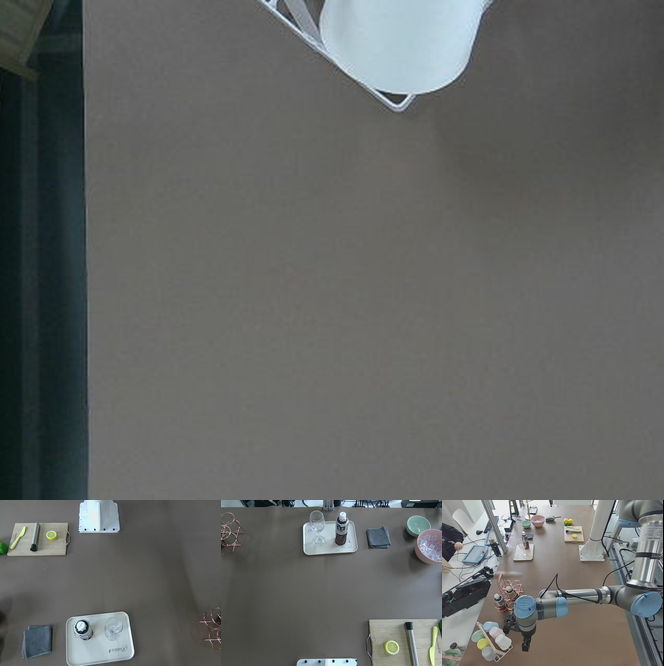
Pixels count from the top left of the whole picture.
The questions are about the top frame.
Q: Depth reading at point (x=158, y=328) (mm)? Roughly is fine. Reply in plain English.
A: I'd say 486 mm.
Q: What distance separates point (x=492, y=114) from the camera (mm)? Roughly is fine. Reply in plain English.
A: That's 455 mm.
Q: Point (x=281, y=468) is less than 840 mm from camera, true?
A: Yes.
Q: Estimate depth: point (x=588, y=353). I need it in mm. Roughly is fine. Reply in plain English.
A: Looks like 438 mm.
